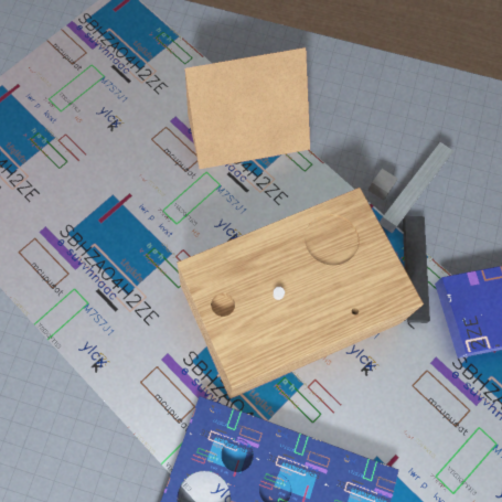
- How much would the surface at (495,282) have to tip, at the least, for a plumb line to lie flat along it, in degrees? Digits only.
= 90
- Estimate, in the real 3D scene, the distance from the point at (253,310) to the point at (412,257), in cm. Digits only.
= 17
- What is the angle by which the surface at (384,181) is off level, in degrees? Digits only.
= 1
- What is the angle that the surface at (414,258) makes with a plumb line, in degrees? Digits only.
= 90
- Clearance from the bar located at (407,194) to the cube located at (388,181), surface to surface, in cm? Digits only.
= 1
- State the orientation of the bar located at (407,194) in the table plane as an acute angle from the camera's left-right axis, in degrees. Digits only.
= 53
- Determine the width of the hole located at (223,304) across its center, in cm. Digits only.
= 2
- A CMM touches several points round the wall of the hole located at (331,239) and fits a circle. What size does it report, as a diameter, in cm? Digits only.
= 4
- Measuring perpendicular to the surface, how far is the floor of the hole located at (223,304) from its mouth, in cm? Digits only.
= 1
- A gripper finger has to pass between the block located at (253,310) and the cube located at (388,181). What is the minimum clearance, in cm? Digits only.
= 4
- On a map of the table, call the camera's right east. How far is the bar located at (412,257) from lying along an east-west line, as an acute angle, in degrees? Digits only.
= 88
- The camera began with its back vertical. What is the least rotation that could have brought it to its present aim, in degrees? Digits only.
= 71
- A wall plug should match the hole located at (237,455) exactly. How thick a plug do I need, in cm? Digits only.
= 3
